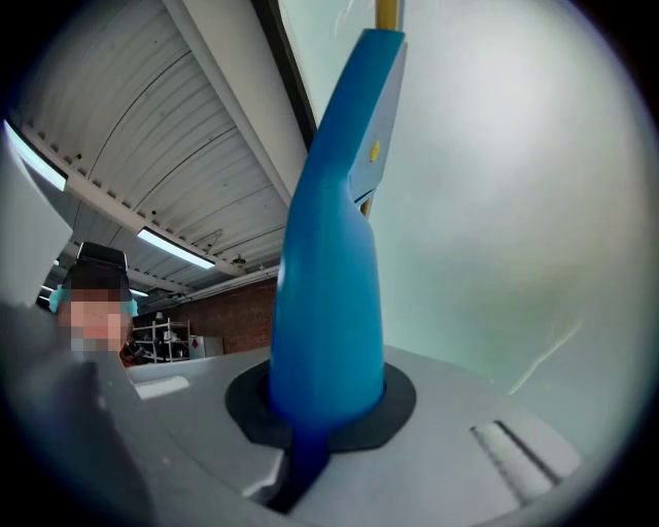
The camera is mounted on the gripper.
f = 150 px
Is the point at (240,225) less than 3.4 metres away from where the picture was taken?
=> yes
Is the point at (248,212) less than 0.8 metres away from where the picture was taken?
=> no
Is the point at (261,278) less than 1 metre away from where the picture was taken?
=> no
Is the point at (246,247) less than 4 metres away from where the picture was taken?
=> yes
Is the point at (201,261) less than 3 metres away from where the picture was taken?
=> yes
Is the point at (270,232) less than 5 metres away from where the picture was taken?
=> yes
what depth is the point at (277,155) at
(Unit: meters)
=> 1.05 metres
